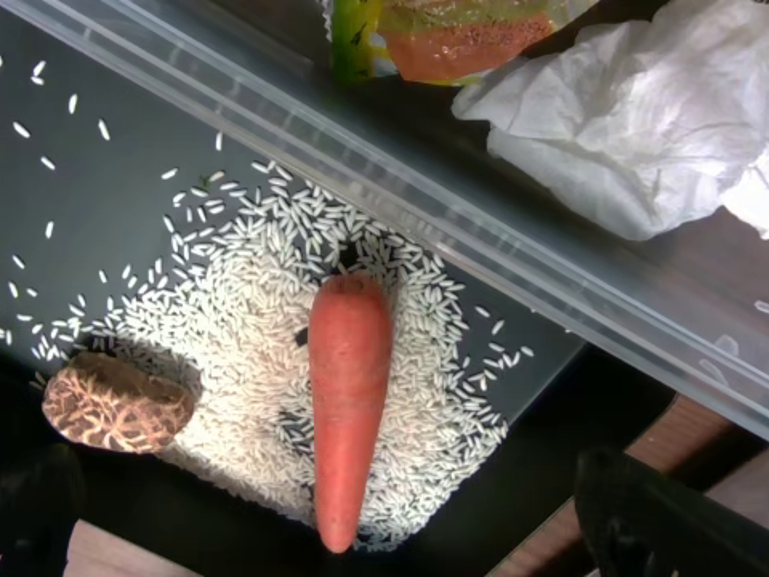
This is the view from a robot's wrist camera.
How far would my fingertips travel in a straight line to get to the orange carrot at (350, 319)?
~0.085 metres.
